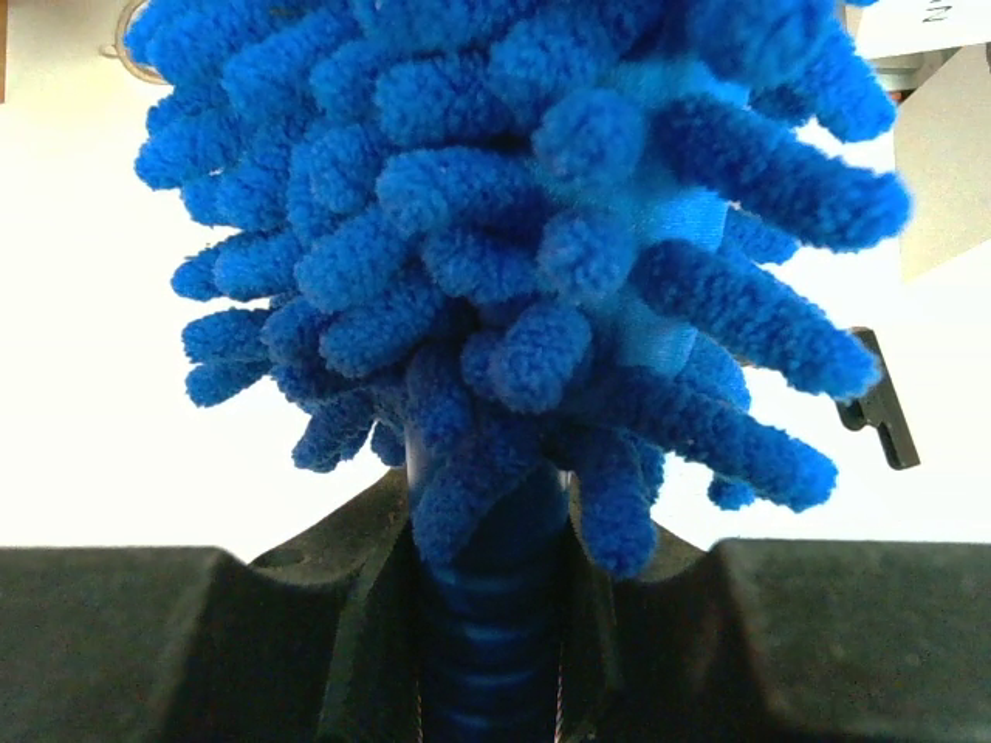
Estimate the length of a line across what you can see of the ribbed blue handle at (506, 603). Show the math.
True size ≈ 2.2 cm
Opposite edges: (420, 599), (559, 606)
Apparent size = √((559 - 420)² + (606 - 599)²) = 139 px
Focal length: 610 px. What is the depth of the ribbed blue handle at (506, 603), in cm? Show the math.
Depth = focal length · true size / apparent size = 610 · 2.2 / 139 = 9.7 cm
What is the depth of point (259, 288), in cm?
7.8
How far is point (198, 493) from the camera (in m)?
0.405
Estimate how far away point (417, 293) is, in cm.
7.0
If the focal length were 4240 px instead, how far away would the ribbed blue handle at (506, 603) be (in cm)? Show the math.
Depth = focal length · true size / apparent size = 4240 · 2.2 / 139 = 67.1 cm
